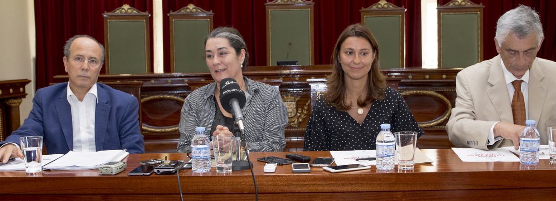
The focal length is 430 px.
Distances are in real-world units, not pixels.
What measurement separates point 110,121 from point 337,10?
449 cm

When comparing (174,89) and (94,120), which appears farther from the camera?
(174,89)

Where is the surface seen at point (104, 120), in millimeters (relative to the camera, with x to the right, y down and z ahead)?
(-759, 87, 1907)

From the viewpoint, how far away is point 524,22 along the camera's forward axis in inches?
63.3

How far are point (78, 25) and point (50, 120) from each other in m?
4.65

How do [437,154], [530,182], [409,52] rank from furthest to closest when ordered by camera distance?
[409,52]
[437,154]
[530,182]

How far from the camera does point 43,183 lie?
4.03 feet

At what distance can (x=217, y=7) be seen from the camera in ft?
19.7

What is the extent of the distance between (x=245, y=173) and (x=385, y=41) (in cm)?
389

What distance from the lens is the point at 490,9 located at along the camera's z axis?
18.8 feet

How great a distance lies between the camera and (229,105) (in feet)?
4.20

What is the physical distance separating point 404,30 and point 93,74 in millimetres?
3698

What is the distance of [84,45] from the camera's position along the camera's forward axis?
194cm

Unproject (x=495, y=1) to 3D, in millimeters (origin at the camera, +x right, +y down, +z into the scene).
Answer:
(2934, -1330, 5702)

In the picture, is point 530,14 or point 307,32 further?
point 307,32

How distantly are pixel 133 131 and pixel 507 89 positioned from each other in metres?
1.63

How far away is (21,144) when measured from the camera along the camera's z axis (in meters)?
1.33

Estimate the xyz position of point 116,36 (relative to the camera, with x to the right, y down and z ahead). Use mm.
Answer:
(-1841, -723, 4964)

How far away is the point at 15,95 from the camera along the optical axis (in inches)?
145

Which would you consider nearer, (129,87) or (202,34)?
(129,87)

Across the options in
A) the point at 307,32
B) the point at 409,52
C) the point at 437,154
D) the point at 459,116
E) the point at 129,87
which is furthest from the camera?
the point at 409,52

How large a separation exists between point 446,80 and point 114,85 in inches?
113

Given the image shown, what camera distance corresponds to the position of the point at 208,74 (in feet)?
13.6
